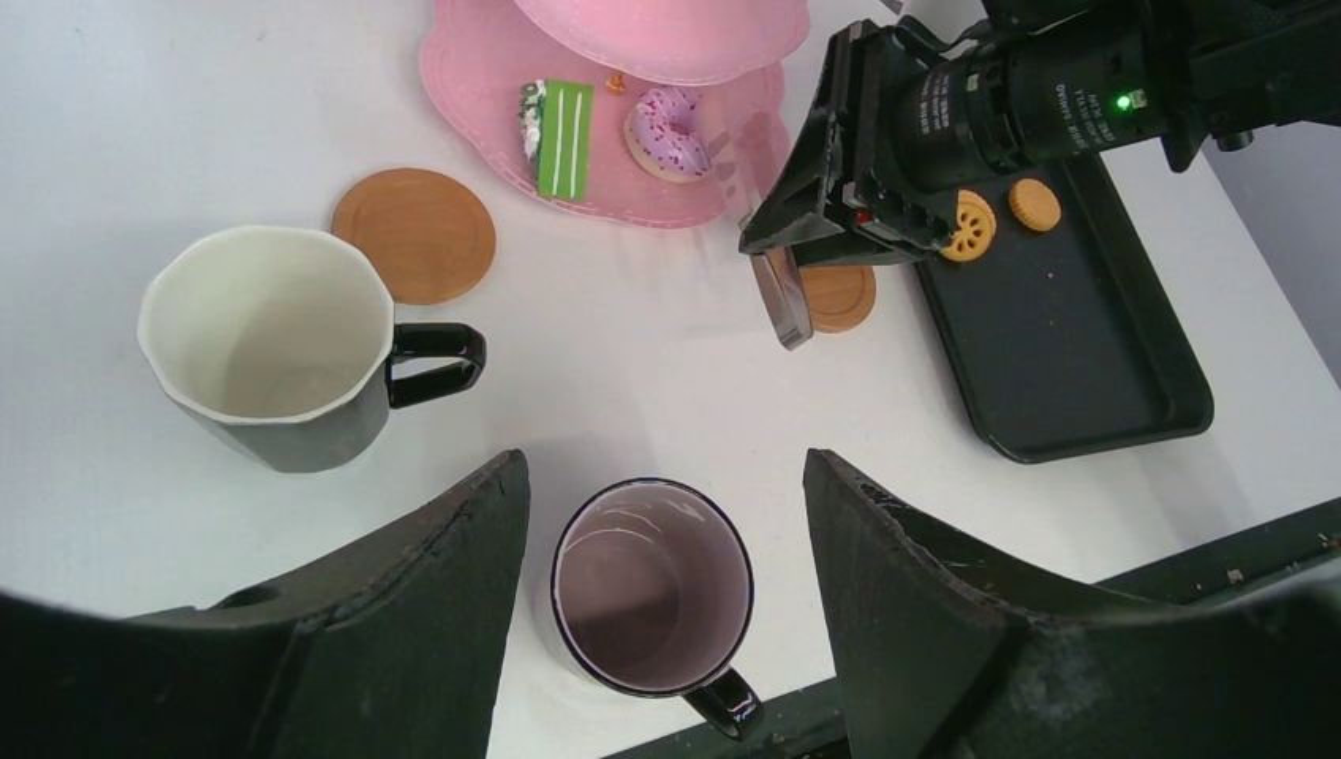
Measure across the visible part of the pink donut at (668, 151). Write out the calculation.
Real span ≈ 4.6 cm
Opposite edges: (628, 142), (695, 132)
Span in pixels = √((695 − 628)² + (142 − 132)²) = 68 px
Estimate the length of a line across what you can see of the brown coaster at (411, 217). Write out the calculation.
Real span ≈ 9.1 cm
Opposite edges: (370, 176), (471, 287)
Span in pixels = √((471 − 370)² + (287 − 176)²) = 150 px
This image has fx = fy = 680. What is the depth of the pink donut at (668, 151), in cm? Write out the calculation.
Depth = focal length × real span ÷ span in pixels = 680 × 4.6 ÷ 68 = 46.0 cm
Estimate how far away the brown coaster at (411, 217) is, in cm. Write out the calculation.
Depth = focal length × real span ÷ span in pixels = 680 × 9.1 ÷ 150 = 41.3 cm
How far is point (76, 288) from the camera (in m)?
0.34
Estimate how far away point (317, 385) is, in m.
0.34
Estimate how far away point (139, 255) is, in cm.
35.0
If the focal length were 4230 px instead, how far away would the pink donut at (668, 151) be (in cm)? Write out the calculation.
Depth = focal length × real span ÷ span in pixels = 4230 × 4.6 ÷ 68 = 286.1 cm
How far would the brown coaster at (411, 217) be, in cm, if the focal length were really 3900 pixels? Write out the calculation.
Depth = focal length × real span ÷ span in pixels = 3900 × 9.1 ÷ 150 = 236.6 cm
